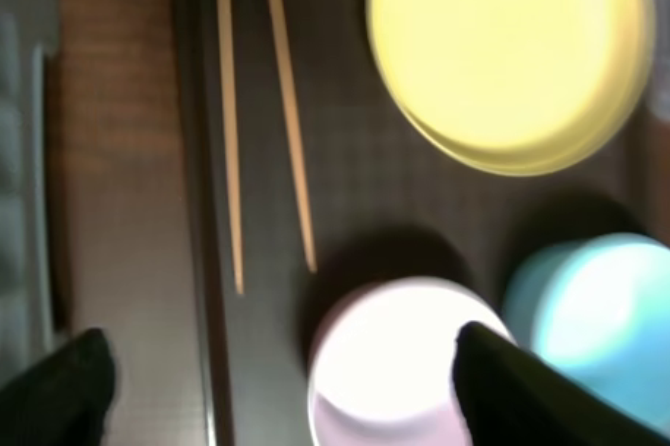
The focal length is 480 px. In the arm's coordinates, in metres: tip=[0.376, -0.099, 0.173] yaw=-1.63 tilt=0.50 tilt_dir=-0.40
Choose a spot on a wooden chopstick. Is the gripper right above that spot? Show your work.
Wooden chopstick: at (299, 183)
Spot straight below the gripper: (217, 247)
Gap right in the picture ≈ 0.047 m
Gap up in the picture ≈ 0.037 m
Picture right, in the arm's axes = (cos(yaw), sin(yaw)) = (cos(-1.63), sin(-1.63)) = (-0.059, -0.998)
Picture up, in the arm's axes = (-sin(yaw), cos(yaw)) = (0.998, -0.059)
Move = gap right × picture right + gap up × picture up = 0.047 × (-0.059, -0.998) + 0.037 × (0.998, -0.059) = (0.034, -0.049) m
New position = tip + move = (0.376, -0.099) + (0.034, -0.049) = (0.410, -0.148) m
Length of the move = √(0.034² + (-0.049)²) = 0.060 m
Lined up (within 0.02 m)? 0.060 ≥ 0.02, so no
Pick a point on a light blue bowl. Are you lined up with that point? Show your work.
Light blue bowl: at (612, 307)
Spot straight below the gripper: (217, 247)
Gap right in the picture ≈ 0.254 m
Gap up in the picture ≈ -0.041 m
Picture right, in the arm's axes = (cos(yaw), sin(yaw)) = (cos(-1.63), sin(-1.63)) = (-0.059, -0.998)
Picture up, in the arm's axes = (-sin(yaw), cos(yaw)) = (0.998, -0.059)
Move = gap right × picture right + gap up × picture up = 0.254 × (-0.059, -0.998) + (-0.041) × (0.998, -0.059) = (-0.056, -0.251) m
New position = tip + move = (0.376, -0.099) + (-0.056, -0.251) = (0.320, -0.350) m
Length of the move = √((-0.056)² + (-0.251)²) = 0.257 m
Lined up (within 0.02 m)? 0.257 ≥ 0.02, so no
